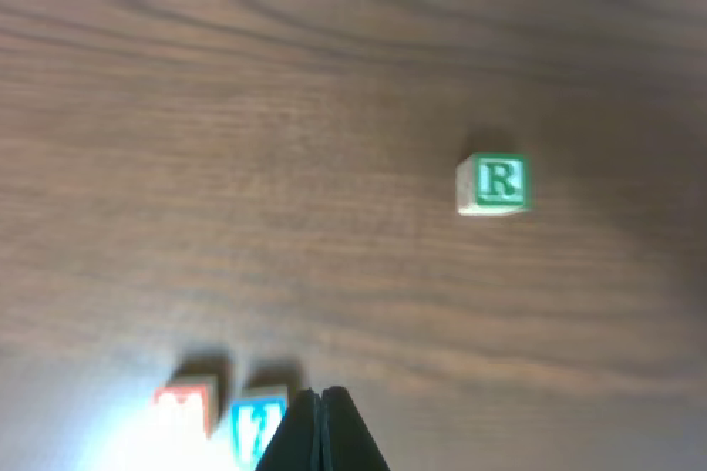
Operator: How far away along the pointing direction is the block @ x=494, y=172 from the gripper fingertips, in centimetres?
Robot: roughly 17.3 cm
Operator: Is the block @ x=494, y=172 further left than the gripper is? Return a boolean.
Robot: false
